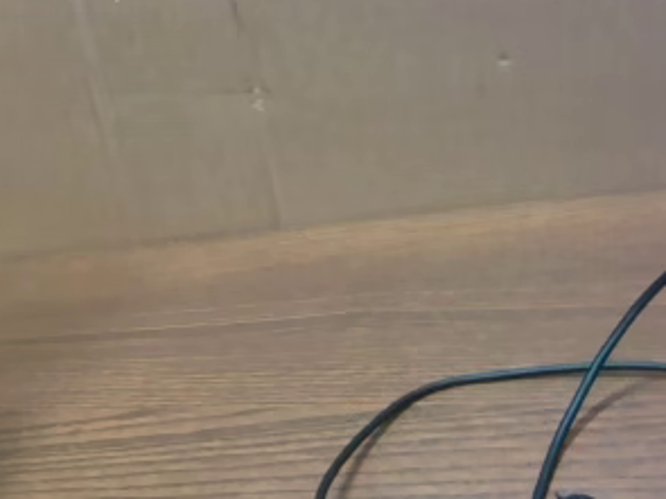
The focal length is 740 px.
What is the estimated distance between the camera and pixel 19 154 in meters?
0.670

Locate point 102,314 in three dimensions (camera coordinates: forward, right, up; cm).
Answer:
(57.1, -18.6, -5.3)

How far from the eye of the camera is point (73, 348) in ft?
1.737

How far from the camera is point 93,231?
694mm

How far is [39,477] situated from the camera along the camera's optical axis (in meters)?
0.400

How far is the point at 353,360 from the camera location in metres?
0.463

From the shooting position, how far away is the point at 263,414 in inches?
16.73

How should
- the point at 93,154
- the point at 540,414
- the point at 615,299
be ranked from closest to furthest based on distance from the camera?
1. the point at 540,414
2. the point at 615,299
3. the point at 93,154

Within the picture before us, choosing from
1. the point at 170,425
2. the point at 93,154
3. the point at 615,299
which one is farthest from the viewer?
the point at 93,154

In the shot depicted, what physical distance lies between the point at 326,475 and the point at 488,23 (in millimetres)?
365

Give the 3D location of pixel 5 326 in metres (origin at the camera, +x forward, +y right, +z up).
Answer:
(0.583, -0.277, -0.065)

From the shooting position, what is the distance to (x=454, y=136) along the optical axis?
612mm

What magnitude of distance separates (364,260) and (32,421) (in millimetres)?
275

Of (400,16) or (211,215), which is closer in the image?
(400,16)

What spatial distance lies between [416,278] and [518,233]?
0.092m

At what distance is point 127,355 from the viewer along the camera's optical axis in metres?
0.510

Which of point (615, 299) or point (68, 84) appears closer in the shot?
point (615, 299)

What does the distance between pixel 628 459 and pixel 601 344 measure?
0.094m

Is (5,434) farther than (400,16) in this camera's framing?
No

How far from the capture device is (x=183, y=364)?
486mm

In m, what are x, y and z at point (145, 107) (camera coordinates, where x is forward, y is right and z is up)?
(0.635, -0.167, 0.127)

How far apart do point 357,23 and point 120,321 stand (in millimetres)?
297

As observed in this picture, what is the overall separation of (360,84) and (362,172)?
74 mm
